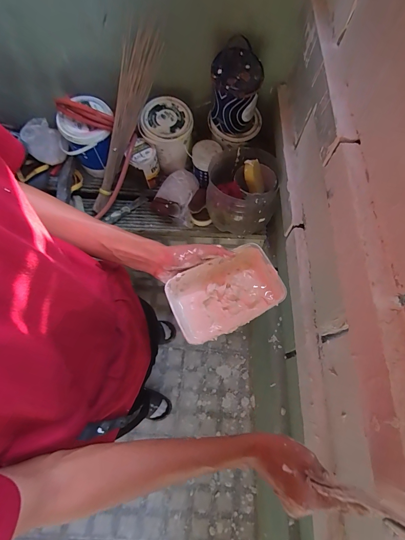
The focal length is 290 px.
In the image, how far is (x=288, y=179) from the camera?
34.19 inches

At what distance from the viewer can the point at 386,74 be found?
0.462 metres

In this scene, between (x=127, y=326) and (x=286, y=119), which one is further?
(x=286, y=119)

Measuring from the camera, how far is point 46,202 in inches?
17.06

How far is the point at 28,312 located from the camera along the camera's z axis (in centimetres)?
28.0

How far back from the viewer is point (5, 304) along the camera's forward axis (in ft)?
0.821

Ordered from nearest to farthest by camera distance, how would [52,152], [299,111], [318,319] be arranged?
[318,319], [299,111], [52,152]

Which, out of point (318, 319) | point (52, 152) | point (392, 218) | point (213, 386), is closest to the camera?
point (392, 218)

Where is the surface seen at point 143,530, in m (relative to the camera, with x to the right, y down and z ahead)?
(-0.238, 1.087, 1.116)

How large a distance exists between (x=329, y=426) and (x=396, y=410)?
0.814 feet

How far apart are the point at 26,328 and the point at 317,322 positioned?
0.592m

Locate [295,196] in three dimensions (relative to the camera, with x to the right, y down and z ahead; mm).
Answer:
(280, -208, 839)

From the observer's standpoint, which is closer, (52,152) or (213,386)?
(52,152)

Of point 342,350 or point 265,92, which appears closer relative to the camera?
point 342,350

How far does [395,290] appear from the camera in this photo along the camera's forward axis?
410mm

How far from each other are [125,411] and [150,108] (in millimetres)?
976

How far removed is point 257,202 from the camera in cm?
87.7

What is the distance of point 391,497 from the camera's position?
32.3cm

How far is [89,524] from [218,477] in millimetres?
554

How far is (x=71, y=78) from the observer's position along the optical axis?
102.7 cm

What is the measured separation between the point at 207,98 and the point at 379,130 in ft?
2.412

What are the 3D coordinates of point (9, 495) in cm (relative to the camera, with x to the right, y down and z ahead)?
(-17.5, 20.9, 26.1)

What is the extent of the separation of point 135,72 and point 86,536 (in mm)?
1716
